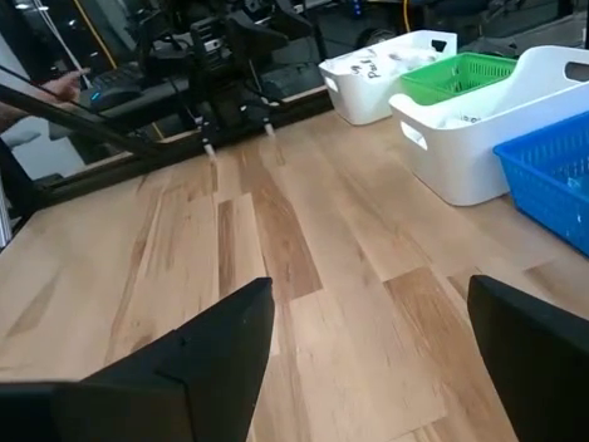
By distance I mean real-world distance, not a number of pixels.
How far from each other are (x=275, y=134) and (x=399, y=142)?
24.8cm

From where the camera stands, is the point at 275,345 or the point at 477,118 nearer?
the point at 275,345

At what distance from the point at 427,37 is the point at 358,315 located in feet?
1.802

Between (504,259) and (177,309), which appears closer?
(504,259)

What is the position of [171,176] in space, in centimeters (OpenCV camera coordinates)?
(-19.3, -7.1, 67.2)

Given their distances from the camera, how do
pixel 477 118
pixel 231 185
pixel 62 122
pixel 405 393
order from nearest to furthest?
pixel 405 393
pixel 477 118
pixel 231 185
pixel 62 122

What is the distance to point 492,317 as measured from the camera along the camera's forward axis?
8.8cm

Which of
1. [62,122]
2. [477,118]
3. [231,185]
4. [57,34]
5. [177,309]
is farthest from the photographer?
[57,34]

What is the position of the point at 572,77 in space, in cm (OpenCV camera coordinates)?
(29.4, -15.3, 39.9)

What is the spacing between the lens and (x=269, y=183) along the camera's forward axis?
532 millimetres

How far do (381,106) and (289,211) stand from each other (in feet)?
0.819

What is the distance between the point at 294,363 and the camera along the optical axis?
0.898 feet

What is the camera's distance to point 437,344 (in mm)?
247

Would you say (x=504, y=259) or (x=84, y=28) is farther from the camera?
(x=84, y=28)

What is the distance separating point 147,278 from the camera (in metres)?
0.428

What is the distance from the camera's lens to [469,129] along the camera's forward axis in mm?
310

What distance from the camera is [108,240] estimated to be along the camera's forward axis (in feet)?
1.759

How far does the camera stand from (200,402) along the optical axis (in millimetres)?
64

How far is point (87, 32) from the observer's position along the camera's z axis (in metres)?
3.207

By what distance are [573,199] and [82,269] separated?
49.1cm

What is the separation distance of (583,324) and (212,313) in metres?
0.071

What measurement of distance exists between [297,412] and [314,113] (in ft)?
1.872

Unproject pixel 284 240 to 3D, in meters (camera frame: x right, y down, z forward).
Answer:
(-0.009, 0.019, 0.407)
